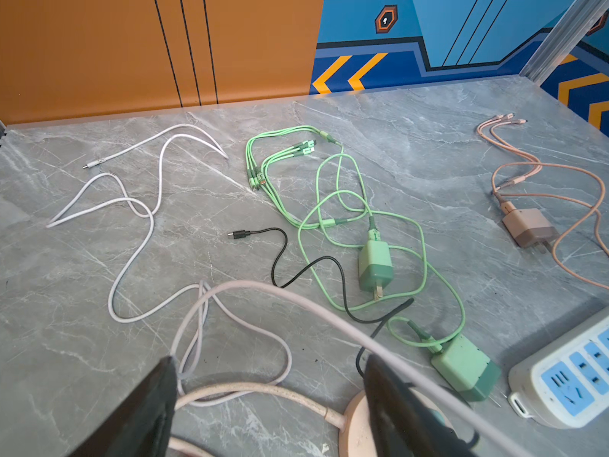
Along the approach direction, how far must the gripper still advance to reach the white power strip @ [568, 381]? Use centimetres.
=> 9.3 centimetres
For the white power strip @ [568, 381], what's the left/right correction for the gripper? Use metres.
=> right 0.285 metres
